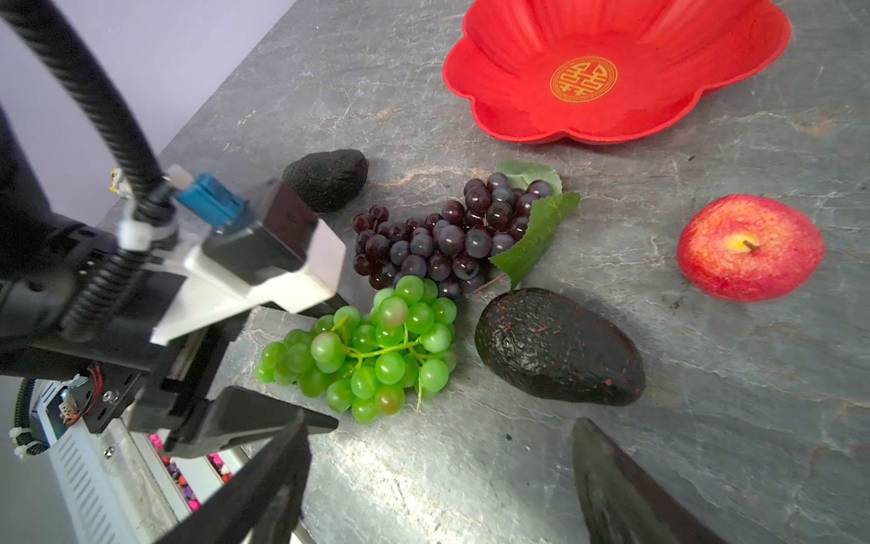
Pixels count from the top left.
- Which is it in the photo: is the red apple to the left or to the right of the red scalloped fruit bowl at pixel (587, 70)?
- Right.
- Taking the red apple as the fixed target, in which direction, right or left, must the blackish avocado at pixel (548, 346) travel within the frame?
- Right.
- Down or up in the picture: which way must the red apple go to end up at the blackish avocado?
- Down.
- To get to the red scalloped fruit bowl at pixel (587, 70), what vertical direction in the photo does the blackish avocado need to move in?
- Up.
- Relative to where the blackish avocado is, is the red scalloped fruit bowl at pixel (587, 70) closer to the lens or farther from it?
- Farther.
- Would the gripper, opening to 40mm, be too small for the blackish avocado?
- Yes.
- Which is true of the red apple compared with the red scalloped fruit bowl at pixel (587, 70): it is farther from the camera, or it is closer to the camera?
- Closer.
